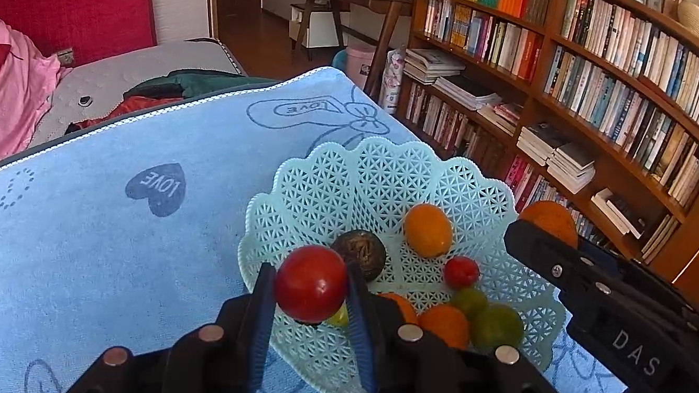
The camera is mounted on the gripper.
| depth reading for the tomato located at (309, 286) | 0.11 m |
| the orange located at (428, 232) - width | 0.04 m |
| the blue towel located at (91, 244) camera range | 0.23 m |
